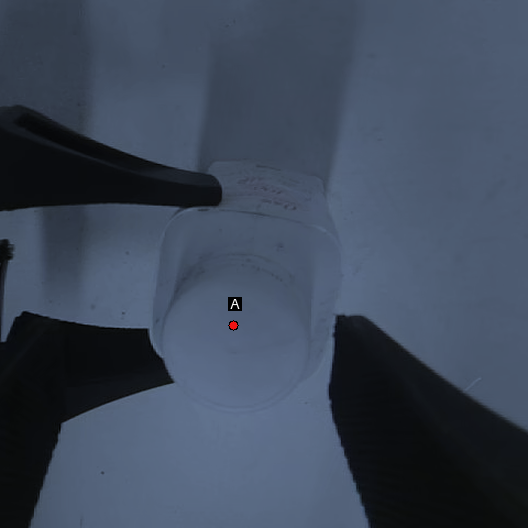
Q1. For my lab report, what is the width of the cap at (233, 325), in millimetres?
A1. Probably around 36 mm.

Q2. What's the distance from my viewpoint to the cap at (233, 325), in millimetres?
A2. 133 mm from the camera.

